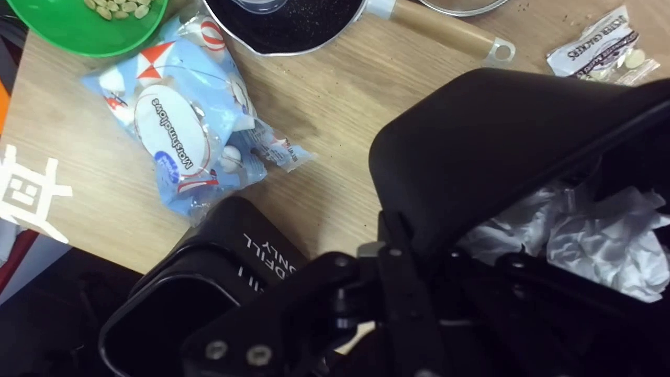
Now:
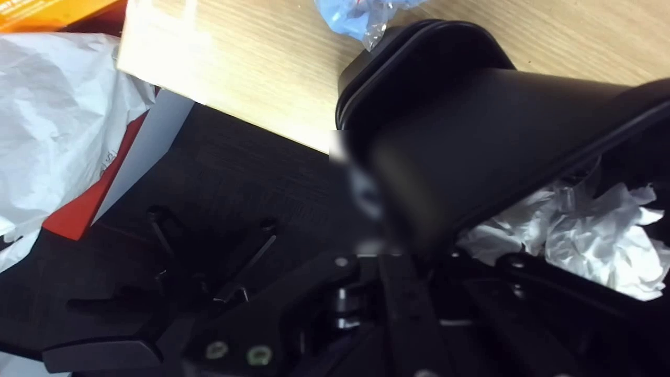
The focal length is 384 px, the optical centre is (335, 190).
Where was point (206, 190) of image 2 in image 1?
hidden
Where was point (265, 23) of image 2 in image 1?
[122, 182]
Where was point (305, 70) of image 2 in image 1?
[161, 221]
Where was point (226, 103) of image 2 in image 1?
[88, 244]
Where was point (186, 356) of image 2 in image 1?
on the gripper
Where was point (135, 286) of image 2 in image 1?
[63, 352]
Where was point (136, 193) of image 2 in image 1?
[72, 260]
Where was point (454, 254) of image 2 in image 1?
on the gripper
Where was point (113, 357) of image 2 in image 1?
out of view
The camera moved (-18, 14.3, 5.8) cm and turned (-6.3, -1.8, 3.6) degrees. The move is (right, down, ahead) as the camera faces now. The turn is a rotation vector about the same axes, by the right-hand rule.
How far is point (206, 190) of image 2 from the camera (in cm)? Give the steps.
Match in image 1: hidden, so can't triangulate
Depth ≈ 139.3 cm
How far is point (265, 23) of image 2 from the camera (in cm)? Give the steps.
Match in image 1: (122, 182)
Lens distortion: small
Without the rotation = (122, 182) rotated by (6.3, 1.8, -3.6) degrees = (135, 153)
Disparity in x = 135 − 265 = -130 px
Pixels from centre = 135 − 335 = -200 px
Depth = (focal length × move right − pixels from centre × move ahead) / disparity = (384 × (-18) − (-200) × 5.8) / (-130) = (-6912 − (-1160)) / (-130) = -5752 / (-130) = 44.2 cm
